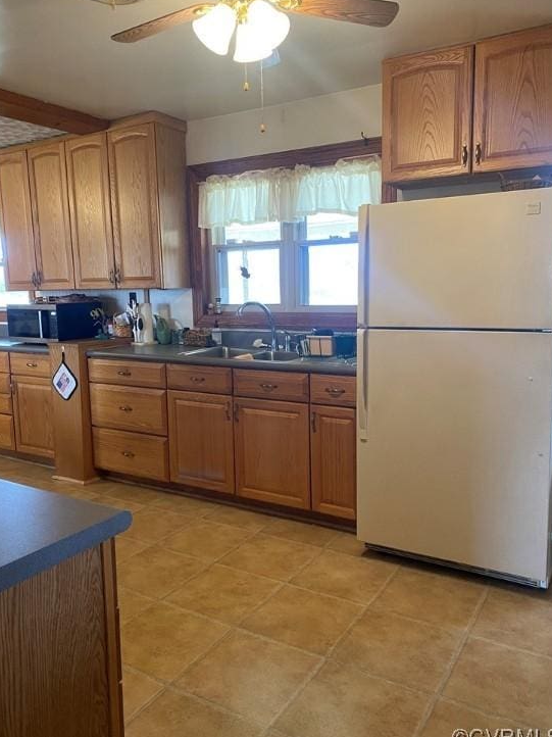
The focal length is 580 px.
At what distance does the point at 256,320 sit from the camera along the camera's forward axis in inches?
149

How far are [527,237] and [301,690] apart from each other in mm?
1768

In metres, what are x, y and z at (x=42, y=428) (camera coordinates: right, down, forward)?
(-1.64, 0.42, 4.06)

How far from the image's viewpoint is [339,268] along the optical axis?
3531 mm

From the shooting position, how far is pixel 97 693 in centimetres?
109

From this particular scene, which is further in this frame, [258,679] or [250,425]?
[250,425]

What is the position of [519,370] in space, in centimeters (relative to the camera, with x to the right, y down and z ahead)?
(94, 1, 225)

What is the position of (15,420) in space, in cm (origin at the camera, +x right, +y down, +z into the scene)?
(-189, 37, 420)

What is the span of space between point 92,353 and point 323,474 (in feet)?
5.66

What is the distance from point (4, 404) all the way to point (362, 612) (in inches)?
123

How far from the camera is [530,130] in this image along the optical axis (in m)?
2.48

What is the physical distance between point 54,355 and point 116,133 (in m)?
1.51

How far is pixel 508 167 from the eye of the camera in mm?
2545

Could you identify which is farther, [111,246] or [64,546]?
[111,246]

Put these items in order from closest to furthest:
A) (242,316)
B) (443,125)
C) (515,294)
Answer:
(515,294), (443,125), (242,316)

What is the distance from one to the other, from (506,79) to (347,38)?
2.35 ft

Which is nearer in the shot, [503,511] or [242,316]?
[503,511]

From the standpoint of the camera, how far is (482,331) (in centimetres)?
230

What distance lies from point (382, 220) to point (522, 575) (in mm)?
1555

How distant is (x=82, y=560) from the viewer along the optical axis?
40.9 inches

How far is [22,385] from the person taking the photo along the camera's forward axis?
410 cm

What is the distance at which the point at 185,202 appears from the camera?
155 inches

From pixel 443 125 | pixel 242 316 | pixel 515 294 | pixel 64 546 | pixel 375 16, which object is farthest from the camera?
pixel 242 316
